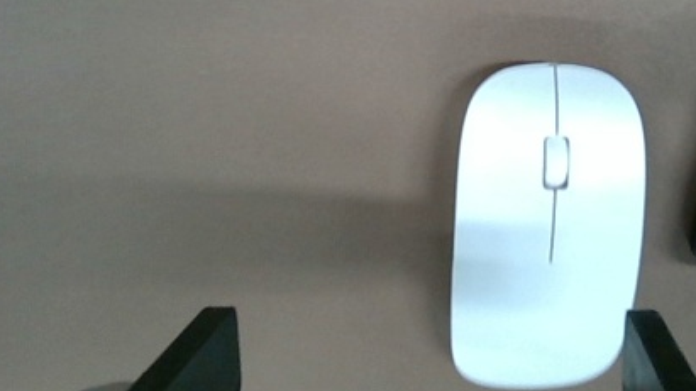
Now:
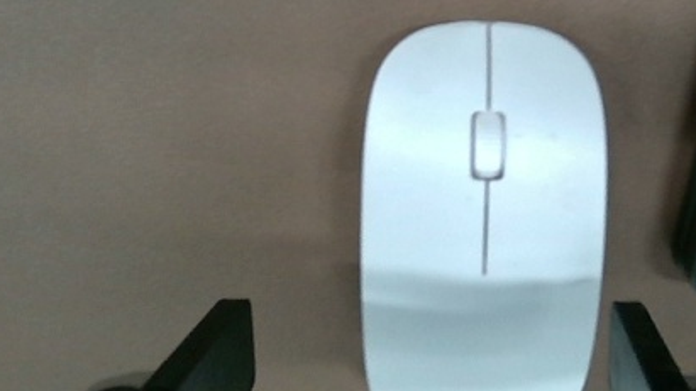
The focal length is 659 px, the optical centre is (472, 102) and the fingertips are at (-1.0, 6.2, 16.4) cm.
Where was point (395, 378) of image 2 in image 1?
[473, 341]
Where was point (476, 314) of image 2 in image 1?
[541, 293]
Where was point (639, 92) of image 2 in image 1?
[666, 115]
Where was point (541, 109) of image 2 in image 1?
[597, 135]
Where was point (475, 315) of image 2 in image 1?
[540, 294]
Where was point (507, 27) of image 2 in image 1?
[570, 69]
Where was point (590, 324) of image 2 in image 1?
[628, 302]
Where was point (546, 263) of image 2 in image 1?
[598, 255]
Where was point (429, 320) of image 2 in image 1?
[503, 297]
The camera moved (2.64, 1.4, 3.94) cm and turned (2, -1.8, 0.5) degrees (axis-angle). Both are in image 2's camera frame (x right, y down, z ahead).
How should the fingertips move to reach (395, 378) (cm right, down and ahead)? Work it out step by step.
Same point in image 1: (473, 341)
Lens distortion: small
Without the rotation = (473, 341) rotated by (-2, 1.8, -0.5) degrees = (496, 367)
Disparity in x = 496 - 395 = 101 px
Pixels from centre = 496 - 472 = 24 px
Depth = (focal length * move right - pixels from centre * move ahead) / disparity = (659 * 2.64 - 24 * 3.94) / 101 = (1739.76 - 94.56) / 101 = 1645.2 / 101 = 16.3 cm
Right of the camera = (x - centre x) * depth / focal length = (395 - 472) * 16.3 / 659 = -1.9 cm
Down from the camera = (y - centre y) * depth / focal length = (378 - 102) * 16.3 / 659 = 6.8 cm
From the fingertips = (right, down, depth) - fingertips = (-1.9, 6.8, 16.3) - (-1.0, 6.2, 16.4) = (-0.9, 0.6, -0.1) cm
Between the fingers? yes
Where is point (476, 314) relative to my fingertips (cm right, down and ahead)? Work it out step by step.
Same point in image 1: (541, 293)
Lens distortion: small
Without the rotation = (541, 293) rotated by (-2, 1.8, -0.5) degrees = (565, 318)
Disparity in x = 565 - 476 = 89 px
Pixels from centre = 565 - 472 = 93 px
Depth = (focal length * move right - pixels from centre * move ahead) / disparity = (659 * 2.64 - 93 * 3.94) / 89 = (1739.76 - 366.42) / 89 = 1373.34 / 89 = 15.4 cm
Right of the camera = (x - centre x) * depth / focal length = (476 - 472) * 15.4 / 659 = 0.1 cm
Down from the camera = (y - centre y) * depth / focal length = (314 - 102) * 15.4 / 659 = 5.0 cm
From the fingertips = (right, down, depth) - fingertips = (0.1, 5.0, 15.4) - (-1.0, 6.2, 16.4) = (1.1, -1.2, -1.0) cm
Between the fingers? maybe
